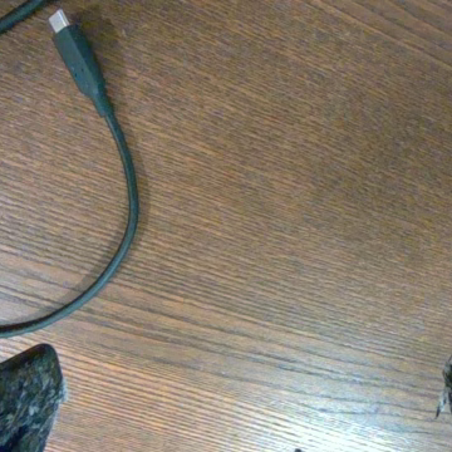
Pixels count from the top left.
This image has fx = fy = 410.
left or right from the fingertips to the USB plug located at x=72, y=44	left
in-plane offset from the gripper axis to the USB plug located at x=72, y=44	7 centimeters left / 7 centimeters up
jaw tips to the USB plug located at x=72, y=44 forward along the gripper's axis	10 centimeters
